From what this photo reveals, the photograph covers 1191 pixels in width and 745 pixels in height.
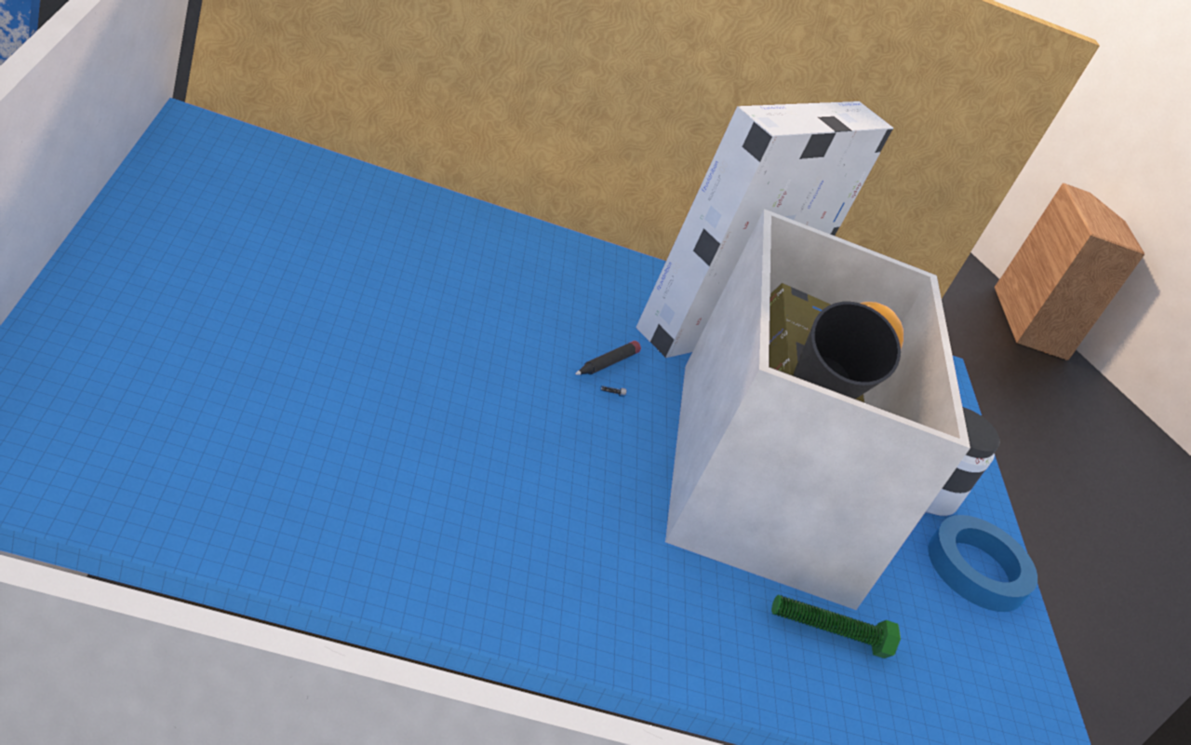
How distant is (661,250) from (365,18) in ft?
1.701

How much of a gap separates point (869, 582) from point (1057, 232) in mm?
2742

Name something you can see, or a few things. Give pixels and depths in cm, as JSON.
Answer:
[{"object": "cup", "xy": [849, 349], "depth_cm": 122.8}, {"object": "bolt", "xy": [841, 625], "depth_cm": 117.4}]

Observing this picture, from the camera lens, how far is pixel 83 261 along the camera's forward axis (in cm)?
123.3

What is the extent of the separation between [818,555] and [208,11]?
3.459 feet

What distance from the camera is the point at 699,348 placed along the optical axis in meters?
1.409

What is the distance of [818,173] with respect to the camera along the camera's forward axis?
138.6cm

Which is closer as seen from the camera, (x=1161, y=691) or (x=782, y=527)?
(x=782, y=527)

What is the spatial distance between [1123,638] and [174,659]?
2.460m

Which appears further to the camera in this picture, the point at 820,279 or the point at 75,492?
the point at 820,279

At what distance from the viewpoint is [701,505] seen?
3.867ft

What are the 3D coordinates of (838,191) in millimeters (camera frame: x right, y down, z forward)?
(277, -206, 1440)

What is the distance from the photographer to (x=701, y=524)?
46.94 inches

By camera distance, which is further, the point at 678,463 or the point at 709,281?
the point at 709,281

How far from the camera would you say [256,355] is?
3.985ft

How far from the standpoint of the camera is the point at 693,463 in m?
1.213

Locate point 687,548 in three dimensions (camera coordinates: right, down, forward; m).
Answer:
(0.088, 0.169, 1.212)

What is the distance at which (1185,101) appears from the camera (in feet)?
11.383
